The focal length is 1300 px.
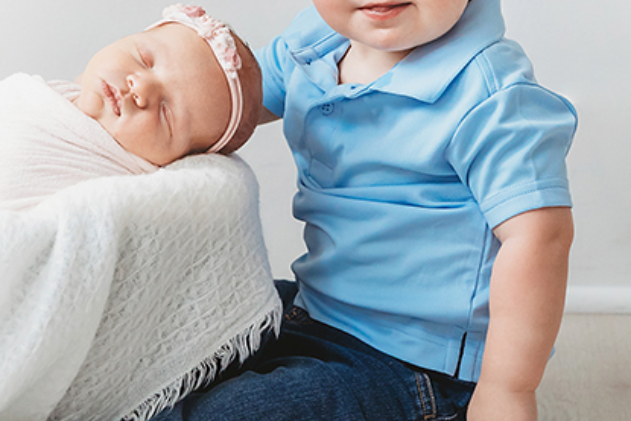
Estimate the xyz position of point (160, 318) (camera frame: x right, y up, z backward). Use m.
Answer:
(-0.14, -0.10, -1.15)

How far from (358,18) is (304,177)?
216 mm

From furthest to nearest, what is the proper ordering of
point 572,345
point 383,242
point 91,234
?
point 572,345, point 383,242, point 91,234

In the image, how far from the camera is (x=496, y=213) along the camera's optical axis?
1.15 m

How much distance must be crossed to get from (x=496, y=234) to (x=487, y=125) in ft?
0.32

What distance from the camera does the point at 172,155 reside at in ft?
3.81

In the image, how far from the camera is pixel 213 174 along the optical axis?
1133 mm

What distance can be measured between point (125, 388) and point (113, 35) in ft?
1.84

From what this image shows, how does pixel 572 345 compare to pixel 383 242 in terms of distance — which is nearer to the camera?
pixel 383 242

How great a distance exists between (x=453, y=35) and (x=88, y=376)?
17.7 inches

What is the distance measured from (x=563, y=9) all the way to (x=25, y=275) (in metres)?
0.79

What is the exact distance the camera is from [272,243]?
1.69 m

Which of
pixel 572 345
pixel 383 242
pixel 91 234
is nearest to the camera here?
pixel 91 234

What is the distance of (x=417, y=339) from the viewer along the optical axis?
1.24 metres

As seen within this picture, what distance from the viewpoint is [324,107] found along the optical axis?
49.6 inches

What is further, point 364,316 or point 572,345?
point 572,345

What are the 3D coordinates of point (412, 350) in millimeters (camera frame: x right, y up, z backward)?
(90, -130, -1235)

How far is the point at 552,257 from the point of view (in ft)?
3.73

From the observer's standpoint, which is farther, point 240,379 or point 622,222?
point 622,222

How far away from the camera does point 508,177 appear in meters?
1.14

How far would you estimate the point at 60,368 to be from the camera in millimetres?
1098

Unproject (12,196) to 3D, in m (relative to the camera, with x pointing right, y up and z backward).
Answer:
(-0.25, 0.01, -1.08)

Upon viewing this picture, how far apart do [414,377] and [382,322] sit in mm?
65
